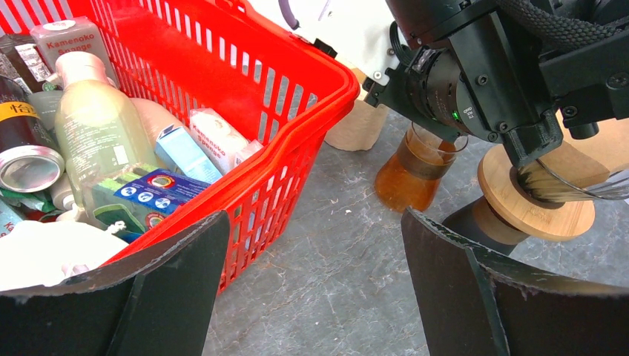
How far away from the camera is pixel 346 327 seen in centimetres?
35.7

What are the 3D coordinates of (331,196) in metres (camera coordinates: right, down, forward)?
(0.018, 0.026, 0.462)

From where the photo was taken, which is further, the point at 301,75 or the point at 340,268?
the point at 340,268

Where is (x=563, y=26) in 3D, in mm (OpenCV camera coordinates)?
(97, -61, 126)

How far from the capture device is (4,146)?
0.30 m

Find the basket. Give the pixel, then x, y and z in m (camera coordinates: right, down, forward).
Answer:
[326, 81], at (0.006, -0.075, 0.247)

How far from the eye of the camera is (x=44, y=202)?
33.2 centimetres

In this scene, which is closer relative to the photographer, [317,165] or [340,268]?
[340,268]

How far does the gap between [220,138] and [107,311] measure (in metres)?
0.29

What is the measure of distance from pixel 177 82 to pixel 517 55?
0.35 m

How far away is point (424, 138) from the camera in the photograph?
0.37 metres

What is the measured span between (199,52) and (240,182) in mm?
214

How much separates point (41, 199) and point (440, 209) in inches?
19.46

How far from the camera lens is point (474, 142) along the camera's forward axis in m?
0.58

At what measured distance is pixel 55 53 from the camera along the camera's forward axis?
15.41 inches

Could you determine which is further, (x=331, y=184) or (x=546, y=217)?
(x=331, y=184)

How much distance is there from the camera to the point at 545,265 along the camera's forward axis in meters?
0.45

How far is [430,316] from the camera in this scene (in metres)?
0.11
